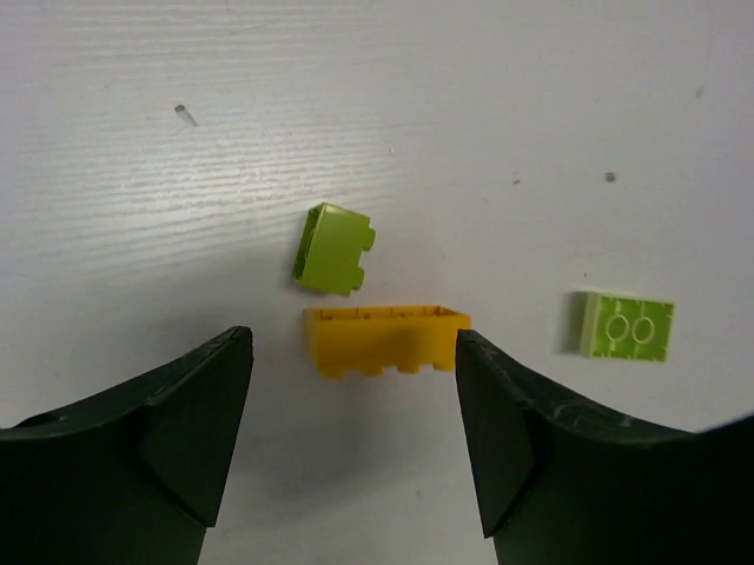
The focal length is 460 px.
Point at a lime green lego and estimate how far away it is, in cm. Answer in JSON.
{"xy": [336, 236], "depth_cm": 17.6}
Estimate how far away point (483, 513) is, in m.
0.113
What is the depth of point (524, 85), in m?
0.221
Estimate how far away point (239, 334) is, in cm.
13.9
